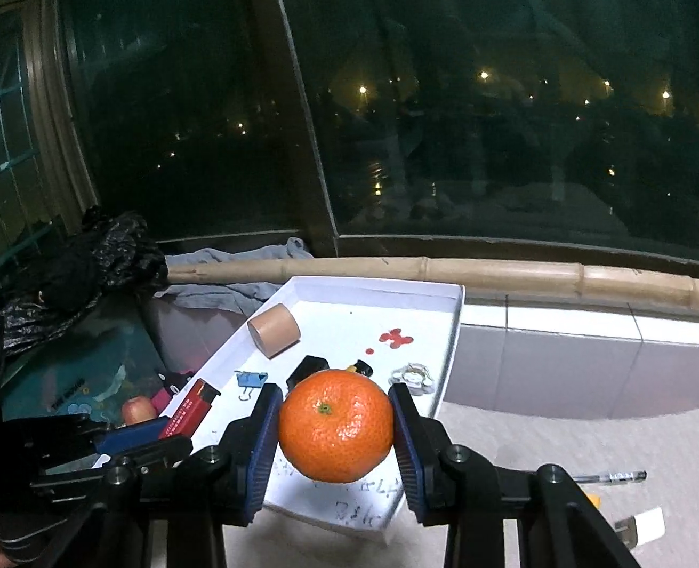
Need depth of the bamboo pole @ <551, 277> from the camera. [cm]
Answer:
Roughly 35.3 cm.
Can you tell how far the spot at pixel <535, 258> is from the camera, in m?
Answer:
0.407 m, roughly.
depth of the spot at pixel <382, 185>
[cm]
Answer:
47.6 cm or so.
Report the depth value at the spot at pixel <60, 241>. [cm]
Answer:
I'd say 83.4 cm.
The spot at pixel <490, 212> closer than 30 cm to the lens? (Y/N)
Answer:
N.
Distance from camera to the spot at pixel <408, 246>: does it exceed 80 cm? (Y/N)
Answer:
N.
